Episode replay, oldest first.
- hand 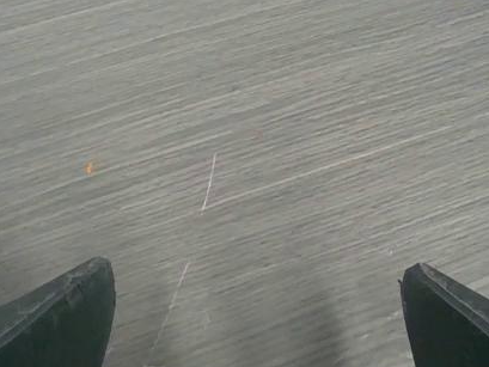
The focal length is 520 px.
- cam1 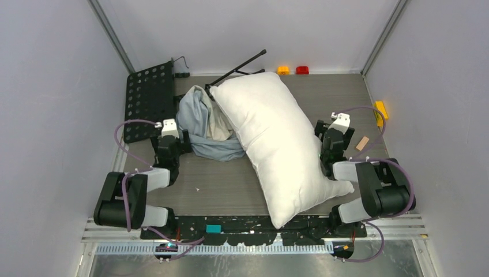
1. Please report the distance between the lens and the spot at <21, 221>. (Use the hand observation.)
22.4 centimetres
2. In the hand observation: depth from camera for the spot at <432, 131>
24.4 centimetres
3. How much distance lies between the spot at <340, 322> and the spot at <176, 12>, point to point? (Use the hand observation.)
17.9 centimetres
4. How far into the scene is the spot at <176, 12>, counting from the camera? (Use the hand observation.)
27.8 centimetres
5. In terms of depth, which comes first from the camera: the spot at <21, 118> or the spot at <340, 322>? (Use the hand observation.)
the spot at <340, 322>
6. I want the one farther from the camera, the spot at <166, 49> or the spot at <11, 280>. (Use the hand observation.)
the spot at <166, 49>
